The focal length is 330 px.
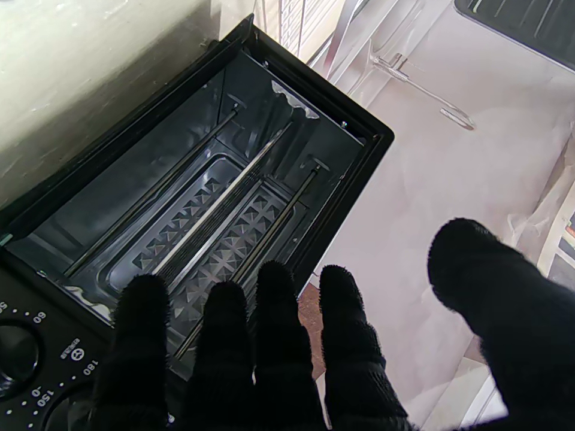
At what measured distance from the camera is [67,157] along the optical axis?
0.25 metres

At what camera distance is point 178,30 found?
0.864 feet

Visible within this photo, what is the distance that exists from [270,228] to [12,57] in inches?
11.03

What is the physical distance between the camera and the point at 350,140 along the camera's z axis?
1.010ft

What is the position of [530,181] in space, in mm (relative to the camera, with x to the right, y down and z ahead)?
(561, -80, 719)

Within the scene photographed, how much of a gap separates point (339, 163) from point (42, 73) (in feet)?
0.81

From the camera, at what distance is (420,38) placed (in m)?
0.77

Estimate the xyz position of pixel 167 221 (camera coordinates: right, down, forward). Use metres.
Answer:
(-0.142, 0.008, 0.400)

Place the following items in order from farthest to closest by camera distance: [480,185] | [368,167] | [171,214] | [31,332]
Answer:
1. [480,185]
2. [171,214]
3. [368,167]
4. [31,332]

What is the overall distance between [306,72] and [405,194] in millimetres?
455

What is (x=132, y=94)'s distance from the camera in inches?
10.52

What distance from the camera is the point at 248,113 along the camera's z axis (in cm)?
36.4

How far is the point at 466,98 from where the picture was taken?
2.455 feet

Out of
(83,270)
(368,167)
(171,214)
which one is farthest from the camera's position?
(171,214)

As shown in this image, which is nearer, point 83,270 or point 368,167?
point 368,167

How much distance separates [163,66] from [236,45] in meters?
0.07

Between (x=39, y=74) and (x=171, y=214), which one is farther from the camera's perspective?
(x=171, y=214)

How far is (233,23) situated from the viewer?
32.9 centimetres

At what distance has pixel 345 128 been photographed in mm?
302

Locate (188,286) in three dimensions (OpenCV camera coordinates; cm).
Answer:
(-10.9, 7.9, 37.3)

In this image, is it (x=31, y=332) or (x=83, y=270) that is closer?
(x=31, y=332)

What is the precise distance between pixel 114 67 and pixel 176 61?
71 millimetres

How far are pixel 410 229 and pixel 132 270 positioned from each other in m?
0.51
